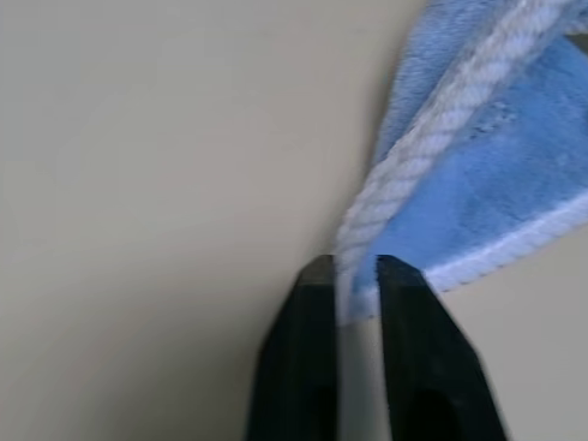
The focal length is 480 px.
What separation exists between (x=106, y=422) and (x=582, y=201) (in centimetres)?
13.6

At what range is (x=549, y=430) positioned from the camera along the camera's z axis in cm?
12.0

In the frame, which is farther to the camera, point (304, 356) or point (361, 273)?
point (361, 273)

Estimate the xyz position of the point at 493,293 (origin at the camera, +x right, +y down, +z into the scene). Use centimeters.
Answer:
(6.0, 2.2, 14.0)

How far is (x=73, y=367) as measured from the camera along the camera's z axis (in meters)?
0.124

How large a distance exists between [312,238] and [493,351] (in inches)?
2.44

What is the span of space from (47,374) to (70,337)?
1.1 centimetres

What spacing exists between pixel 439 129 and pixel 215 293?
0.251 ft

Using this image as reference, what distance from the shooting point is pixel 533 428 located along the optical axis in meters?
0.120

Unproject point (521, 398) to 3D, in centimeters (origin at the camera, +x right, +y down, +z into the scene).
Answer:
(6.1, 4.8, 12.4)

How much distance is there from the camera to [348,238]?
115 mm

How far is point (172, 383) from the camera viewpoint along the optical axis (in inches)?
4.87

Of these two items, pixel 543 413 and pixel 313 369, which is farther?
pixel 543 413

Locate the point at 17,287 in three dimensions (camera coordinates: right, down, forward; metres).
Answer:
(-0.078, 0.019, 0.136)

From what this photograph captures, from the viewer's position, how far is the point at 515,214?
0.405 ft

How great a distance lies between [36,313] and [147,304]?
0.030 metres

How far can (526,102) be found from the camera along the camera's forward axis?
14.5cm

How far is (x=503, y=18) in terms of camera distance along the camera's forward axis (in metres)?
0.101

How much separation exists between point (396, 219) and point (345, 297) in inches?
1.01

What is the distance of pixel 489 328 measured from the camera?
134 mm

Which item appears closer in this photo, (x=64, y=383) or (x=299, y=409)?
(x=299, y=409)
